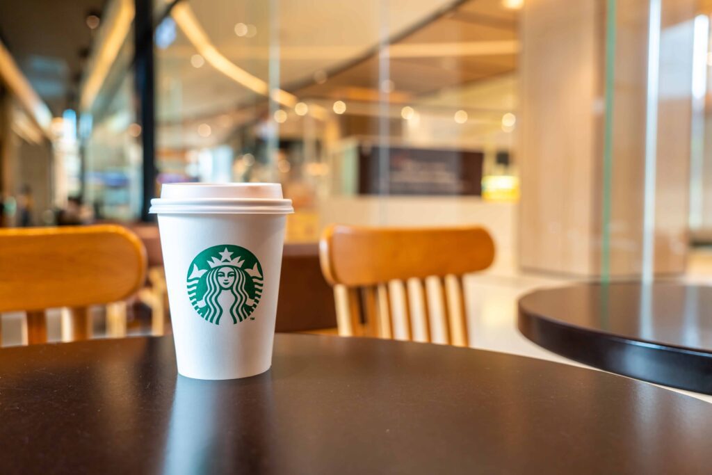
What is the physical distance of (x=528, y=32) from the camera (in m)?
5.43

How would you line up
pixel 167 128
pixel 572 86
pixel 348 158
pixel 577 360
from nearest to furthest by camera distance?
pixel 577 360
pixel 572 86
pixel 167 128
pixel 348 158

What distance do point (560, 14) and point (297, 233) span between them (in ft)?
9.50

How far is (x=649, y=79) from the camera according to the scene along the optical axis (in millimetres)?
3588

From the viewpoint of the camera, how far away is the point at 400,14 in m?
5.87

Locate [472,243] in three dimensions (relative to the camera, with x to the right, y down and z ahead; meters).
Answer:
(0.25, 0.01, 1.26)

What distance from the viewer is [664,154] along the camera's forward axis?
3.96 metres

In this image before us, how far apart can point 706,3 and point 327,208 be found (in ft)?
13.3

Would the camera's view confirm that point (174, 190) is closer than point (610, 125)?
Yes

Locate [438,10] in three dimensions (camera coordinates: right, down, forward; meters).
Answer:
(0.83, -2.27, 5.96)

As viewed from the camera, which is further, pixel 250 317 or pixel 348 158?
pixel 348 158

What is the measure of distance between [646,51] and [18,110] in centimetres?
569

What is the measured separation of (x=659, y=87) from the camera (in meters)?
3.64

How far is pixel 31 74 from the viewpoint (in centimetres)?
624

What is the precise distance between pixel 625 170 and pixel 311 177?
13.1 feet

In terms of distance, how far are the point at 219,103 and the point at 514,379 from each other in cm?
624

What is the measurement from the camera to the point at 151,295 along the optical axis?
14.0 ft

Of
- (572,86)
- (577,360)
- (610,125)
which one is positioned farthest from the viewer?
(572,86)

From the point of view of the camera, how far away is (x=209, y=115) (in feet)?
20.6

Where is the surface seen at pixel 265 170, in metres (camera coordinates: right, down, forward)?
(-0.78, -0.59, 5.18)

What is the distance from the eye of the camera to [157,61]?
5574 mm

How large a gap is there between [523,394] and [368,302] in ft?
1.96

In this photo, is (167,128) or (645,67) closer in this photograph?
(645,67)
